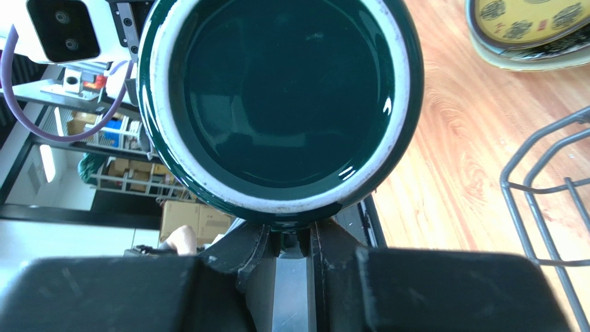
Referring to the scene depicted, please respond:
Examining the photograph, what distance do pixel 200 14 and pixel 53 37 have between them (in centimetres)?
19.3

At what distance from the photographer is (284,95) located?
88mm

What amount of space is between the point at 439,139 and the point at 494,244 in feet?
0.483

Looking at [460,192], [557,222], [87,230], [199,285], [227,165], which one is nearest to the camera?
[199,285]

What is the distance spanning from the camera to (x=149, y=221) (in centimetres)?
419.3

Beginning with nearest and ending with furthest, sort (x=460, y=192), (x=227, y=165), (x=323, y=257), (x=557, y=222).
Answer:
(x=323, y=257) → (x=227, y=165) → (x=557, y=222) → (x=460, y=192)

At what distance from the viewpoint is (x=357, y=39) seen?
8.4 centimetres

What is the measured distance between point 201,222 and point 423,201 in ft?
13.144

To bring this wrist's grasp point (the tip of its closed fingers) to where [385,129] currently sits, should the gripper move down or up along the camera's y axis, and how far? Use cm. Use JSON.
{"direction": "up", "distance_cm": 2.7}

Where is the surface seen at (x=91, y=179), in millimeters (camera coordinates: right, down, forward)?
(-2917, 207, 4302)

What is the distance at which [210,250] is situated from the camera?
0.078 metres

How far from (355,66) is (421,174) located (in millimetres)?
373

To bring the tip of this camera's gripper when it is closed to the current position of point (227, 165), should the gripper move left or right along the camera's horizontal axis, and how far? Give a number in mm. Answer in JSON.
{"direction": "left", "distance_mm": 19}

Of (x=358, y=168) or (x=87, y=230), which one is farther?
(x=87, y=230)

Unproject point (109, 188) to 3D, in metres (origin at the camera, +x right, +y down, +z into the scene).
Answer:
(-2.668, 0.344, 4.340)

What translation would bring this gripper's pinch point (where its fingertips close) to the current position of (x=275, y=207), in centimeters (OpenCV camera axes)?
(-0.4, -0.5, -6.2)

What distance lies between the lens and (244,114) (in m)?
0.089

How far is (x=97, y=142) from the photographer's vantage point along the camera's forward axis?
4.257 m

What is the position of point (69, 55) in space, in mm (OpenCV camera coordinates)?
(-162, -80, 215)

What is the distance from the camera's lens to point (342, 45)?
8.5cm

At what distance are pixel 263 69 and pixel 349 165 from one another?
0.125 feet

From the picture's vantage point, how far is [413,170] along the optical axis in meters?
0.432

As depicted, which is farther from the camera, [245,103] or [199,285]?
[245,103]

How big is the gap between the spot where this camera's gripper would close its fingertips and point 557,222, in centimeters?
27.7

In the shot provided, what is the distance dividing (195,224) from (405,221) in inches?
156.01

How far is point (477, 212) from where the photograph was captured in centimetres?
33.8

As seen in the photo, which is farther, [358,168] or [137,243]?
[137,243]
